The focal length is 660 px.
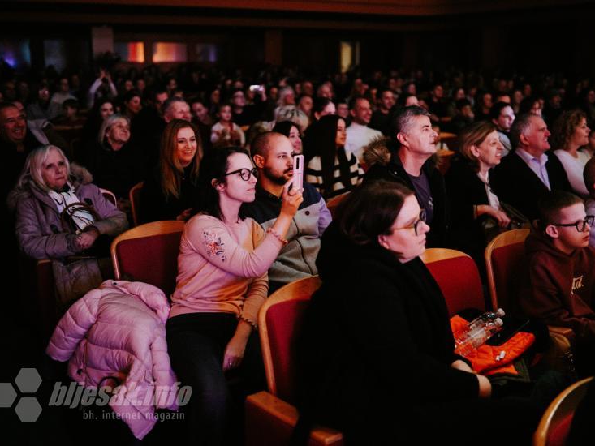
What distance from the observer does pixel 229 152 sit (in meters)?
2.78

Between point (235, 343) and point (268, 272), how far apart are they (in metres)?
0.58

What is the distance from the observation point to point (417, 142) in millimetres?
3529

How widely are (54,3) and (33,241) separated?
13.3 metres

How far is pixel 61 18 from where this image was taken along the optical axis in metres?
16.1

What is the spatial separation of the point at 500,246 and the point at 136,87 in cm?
1120

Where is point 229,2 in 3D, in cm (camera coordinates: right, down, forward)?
(-163, -528, 1584)

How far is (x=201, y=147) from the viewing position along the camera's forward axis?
4.29 meters

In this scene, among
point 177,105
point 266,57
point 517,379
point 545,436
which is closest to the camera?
point 545,436

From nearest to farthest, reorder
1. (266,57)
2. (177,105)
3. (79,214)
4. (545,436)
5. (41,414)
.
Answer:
(545,436)
(41,414)
(79,214)
(177,105)
(266,57)

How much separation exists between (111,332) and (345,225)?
3.23 feet

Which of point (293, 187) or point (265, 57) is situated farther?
point (265, 57)

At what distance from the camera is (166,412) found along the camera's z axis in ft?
7.86

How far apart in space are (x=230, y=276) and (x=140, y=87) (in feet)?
36.1

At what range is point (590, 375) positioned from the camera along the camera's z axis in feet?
8.47

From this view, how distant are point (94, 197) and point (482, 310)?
89.7 inches

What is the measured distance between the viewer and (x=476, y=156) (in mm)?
4072

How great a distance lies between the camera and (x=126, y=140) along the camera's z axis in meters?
5.37

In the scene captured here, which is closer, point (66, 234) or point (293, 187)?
point (293, 187)

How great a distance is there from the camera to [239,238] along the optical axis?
9.02 ft

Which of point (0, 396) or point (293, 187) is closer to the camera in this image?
point (293, 187)

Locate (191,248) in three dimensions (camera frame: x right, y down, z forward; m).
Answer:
(-0.43, 0.10, 2.66)

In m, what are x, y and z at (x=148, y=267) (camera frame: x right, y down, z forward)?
(-0.68, 0.20, 3.03)
